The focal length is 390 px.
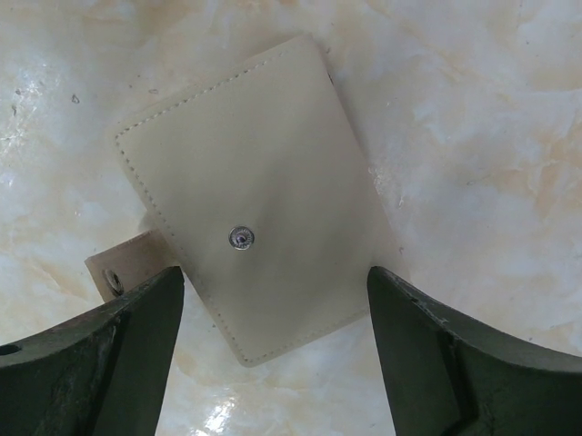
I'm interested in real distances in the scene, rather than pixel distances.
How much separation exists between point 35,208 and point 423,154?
15.2cm

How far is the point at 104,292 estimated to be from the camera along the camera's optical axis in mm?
131

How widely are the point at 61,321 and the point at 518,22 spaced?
0.214 m

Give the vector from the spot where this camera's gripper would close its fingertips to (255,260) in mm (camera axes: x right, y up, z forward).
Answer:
(-7, 6, -8)

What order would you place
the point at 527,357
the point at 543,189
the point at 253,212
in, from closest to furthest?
the point at 527,357
the point at 253,212
the point at 543,189

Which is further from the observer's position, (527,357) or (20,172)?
(20,172)

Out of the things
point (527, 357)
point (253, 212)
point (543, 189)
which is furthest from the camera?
point (543, 189)

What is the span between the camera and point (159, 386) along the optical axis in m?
0.118

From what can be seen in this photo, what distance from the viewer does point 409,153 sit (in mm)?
152

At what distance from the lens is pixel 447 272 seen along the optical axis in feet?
0.544

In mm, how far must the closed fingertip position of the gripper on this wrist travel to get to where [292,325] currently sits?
21

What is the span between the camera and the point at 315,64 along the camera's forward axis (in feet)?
0.416

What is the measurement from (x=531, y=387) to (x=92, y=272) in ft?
0.417

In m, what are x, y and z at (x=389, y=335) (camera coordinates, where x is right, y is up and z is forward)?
(0.030, -0.036, 0.121)

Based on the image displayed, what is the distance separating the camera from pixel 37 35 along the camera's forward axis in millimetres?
135

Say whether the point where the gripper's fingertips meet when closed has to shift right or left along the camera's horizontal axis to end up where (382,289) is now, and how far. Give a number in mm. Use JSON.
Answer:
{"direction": "right", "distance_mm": 36}

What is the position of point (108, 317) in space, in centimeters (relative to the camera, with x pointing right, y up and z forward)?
(-4.3, -2.4, 9.2)

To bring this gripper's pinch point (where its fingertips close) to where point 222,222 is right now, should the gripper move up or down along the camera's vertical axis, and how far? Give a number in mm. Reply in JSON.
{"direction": "up", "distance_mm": 20}

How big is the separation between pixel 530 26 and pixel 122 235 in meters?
0.172

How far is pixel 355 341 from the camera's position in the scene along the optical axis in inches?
6.79

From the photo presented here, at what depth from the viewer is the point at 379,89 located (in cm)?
14.5

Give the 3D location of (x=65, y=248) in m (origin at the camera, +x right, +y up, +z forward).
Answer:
(-0.091, -0.012, 0.155)

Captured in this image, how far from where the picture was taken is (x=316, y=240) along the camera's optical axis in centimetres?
14.2

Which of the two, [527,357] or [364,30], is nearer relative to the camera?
[527,357]

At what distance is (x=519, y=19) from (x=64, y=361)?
0.565 ft

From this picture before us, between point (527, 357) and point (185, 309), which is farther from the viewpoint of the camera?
point (185, 309)

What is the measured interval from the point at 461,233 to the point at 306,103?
0.279ft
